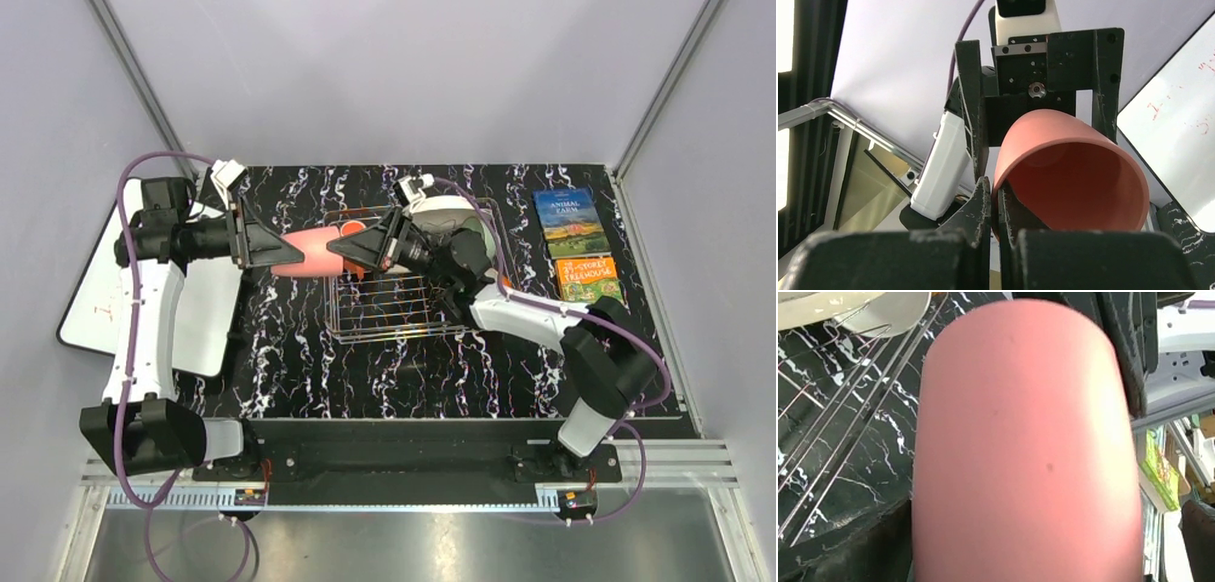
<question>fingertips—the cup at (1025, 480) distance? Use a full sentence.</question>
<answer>The straight-line distance between the gripper tips and the cup at (1025, 480) is 4 cm.</answer>
